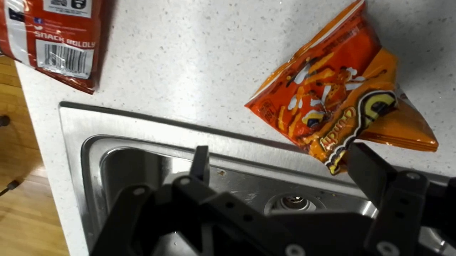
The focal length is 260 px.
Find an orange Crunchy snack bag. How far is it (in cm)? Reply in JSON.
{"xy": [320, 100], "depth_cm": 18.7}
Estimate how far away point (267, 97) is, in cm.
21.8
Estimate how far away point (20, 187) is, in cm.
186.7
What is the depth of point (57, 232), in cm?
205.6
